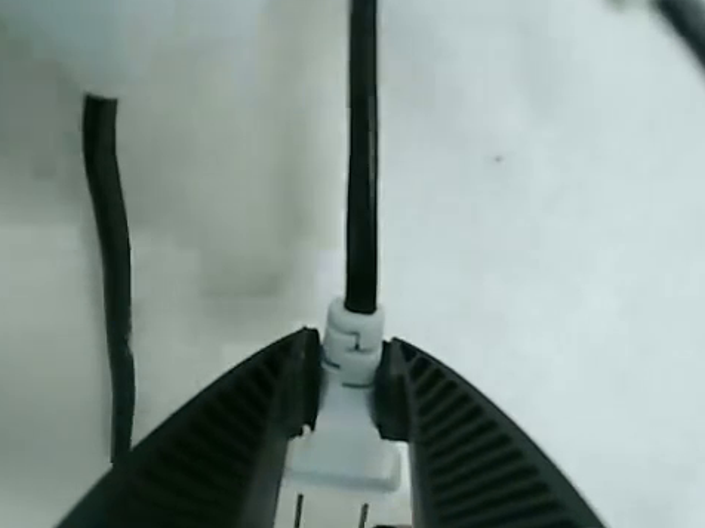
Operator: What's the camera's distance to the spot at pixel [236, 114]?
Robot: 4.6 inches
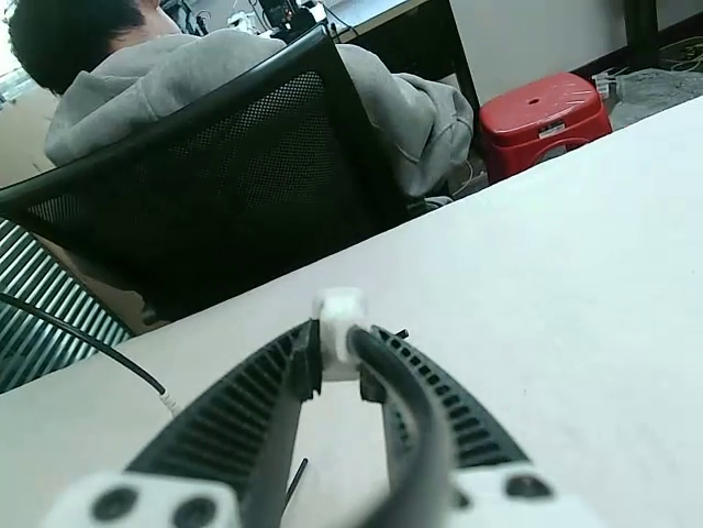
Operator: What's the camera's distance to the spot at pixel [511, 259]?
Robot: 15.1 inches
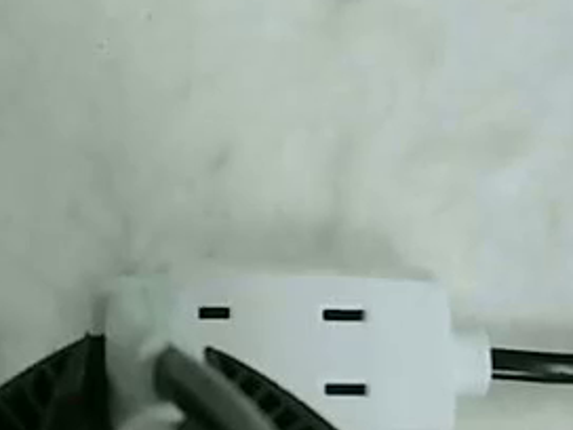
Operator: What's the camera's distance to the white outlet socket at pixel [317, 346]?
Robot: 6.2 inches
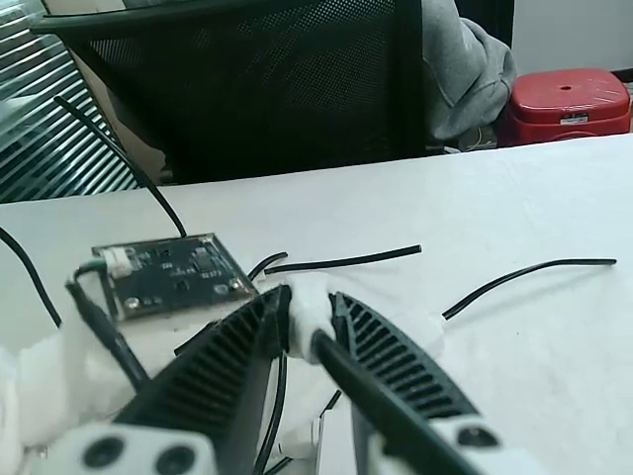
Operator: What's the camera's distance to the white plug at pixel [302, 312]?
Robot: 4.7 inches
